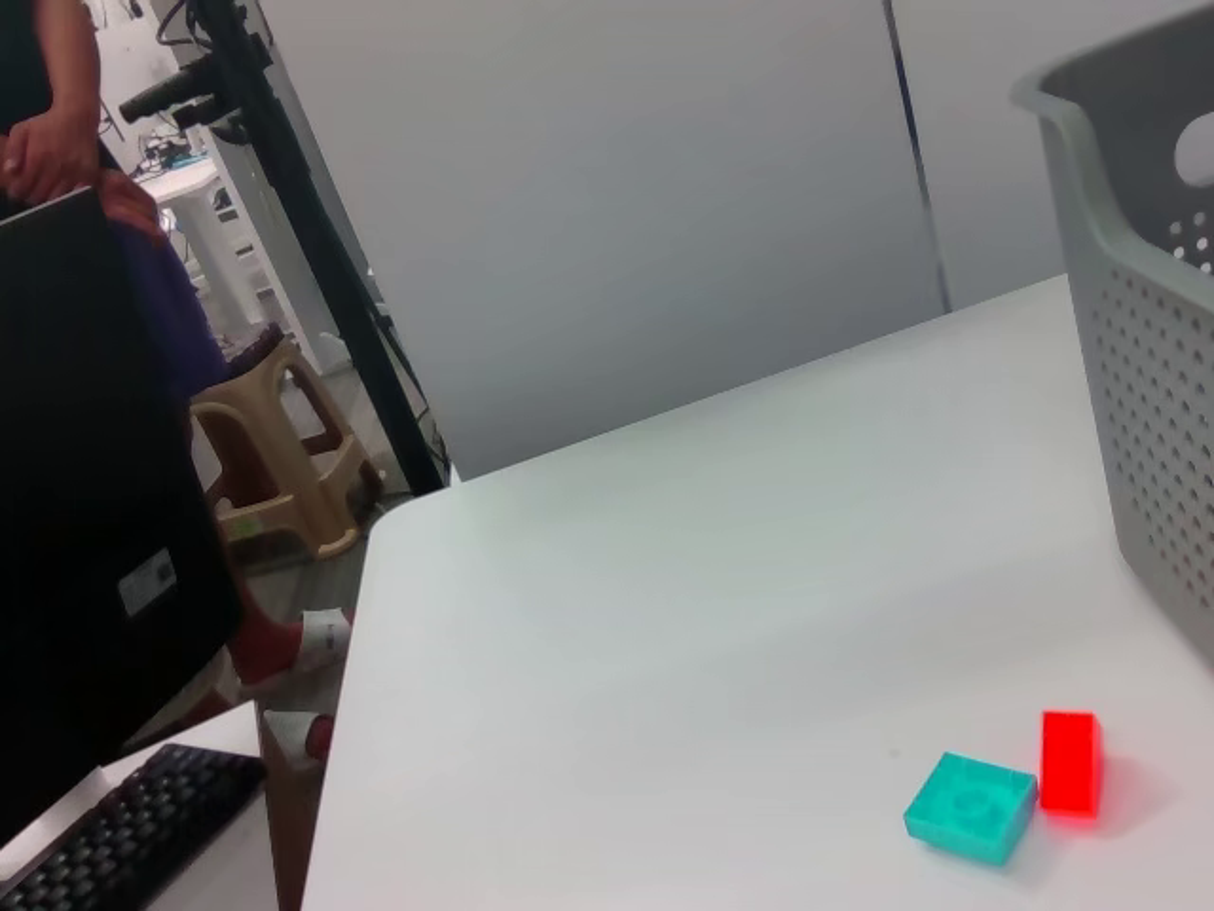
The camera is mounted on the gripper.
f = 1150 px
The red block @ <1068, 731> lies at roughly 36.7 centimeters from the camera.
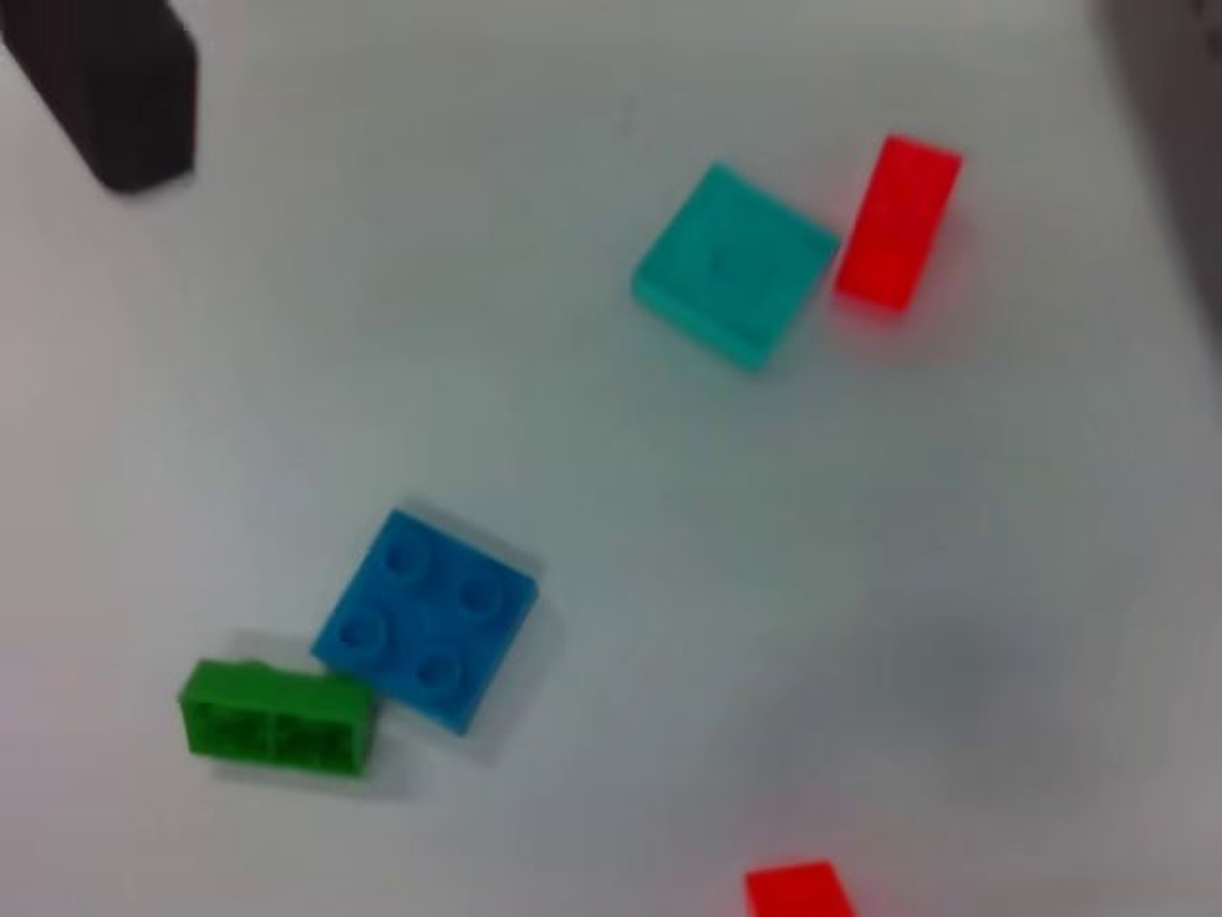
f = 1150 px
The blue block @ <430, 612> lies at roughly 20.8 centimeters from the camera.
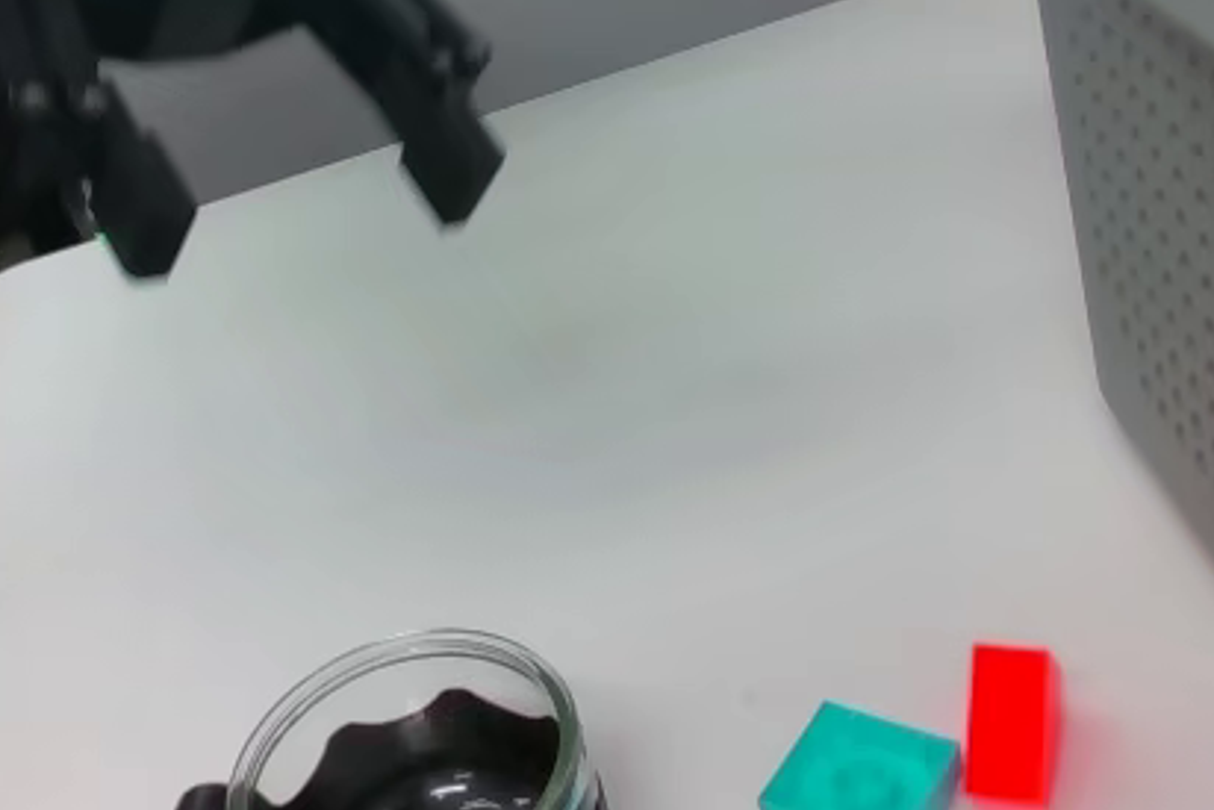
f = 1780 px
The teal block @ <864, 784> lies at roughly 37.2 centimeters from the camera.
